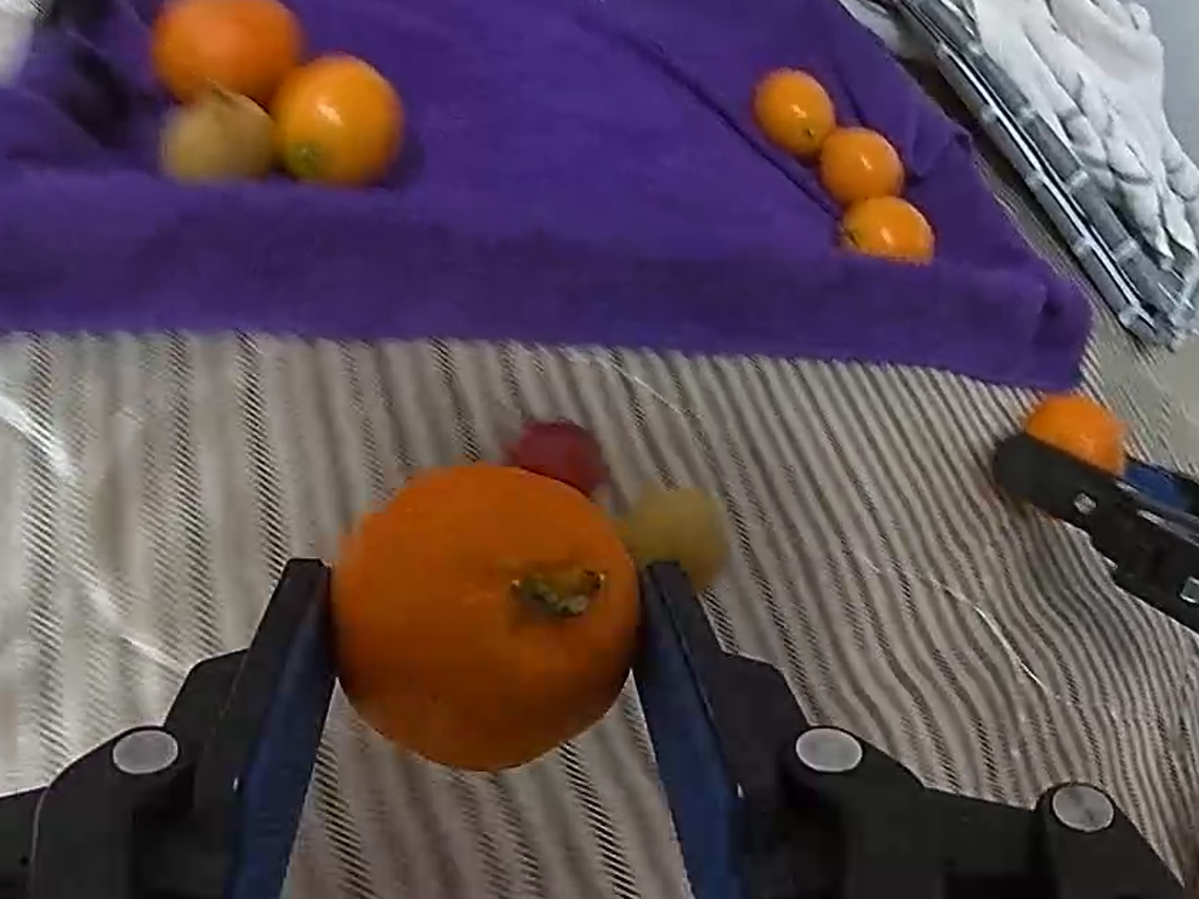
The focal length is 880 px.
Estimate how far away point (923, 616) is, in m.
0.200
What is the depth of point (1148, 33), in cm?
36.8
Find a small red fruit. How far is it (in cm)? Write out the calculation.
Position in the image: (573, 454)
Endpoints: (520, 434), (605, 469)
Size in pixels = √((605 - 520)² + (469 - 434)²) = 92 px
True size ≈ 2.0 cm
Distance = focal length · true size / size in pixels = 880 · 2.0 / 92 = 19.1 cm
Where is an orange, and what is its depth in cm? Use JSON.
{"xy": [215, 35], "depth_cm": 20.9}
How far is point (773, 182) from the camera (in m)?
0.298
